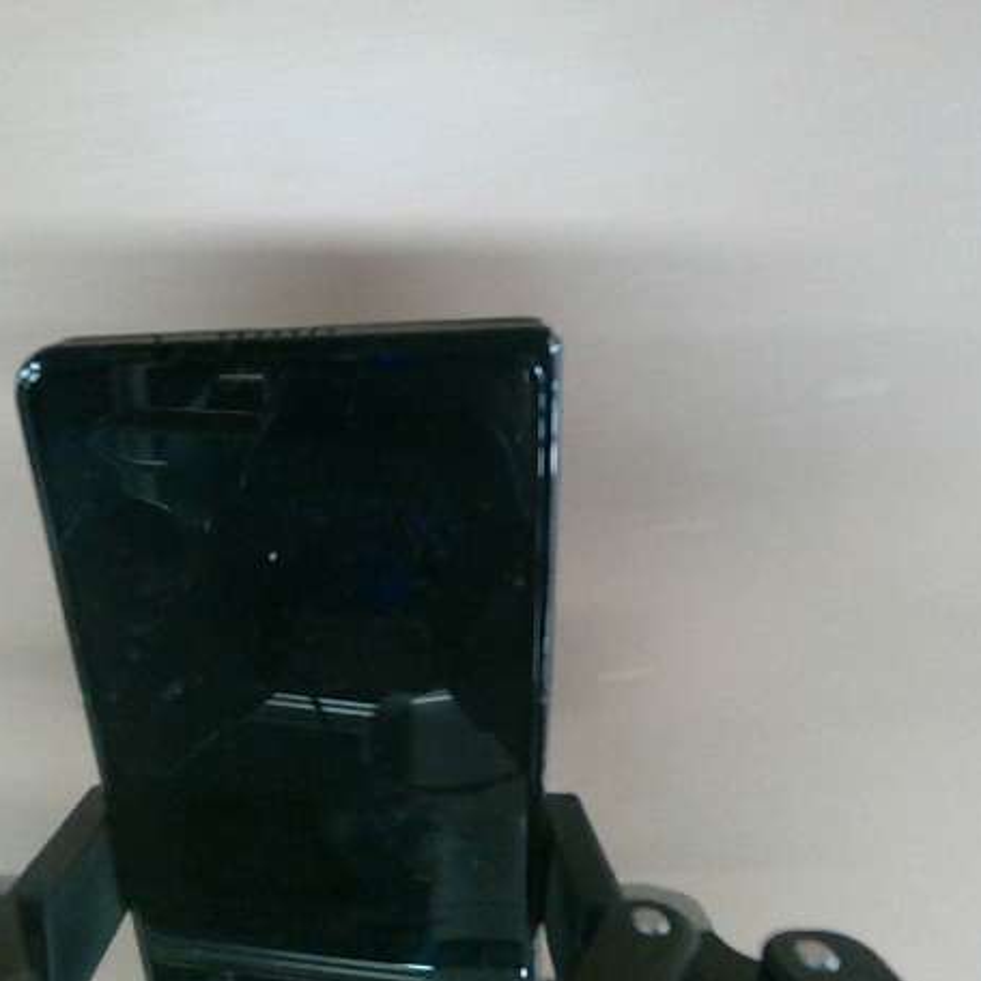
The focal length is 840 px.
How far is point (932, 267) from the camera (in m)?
0.191
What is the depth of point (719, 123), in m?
0.180
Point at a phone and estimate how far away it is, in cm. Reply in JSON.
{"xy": [297, 521], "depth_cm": 11.2}
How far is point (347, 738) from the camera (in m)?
0.123
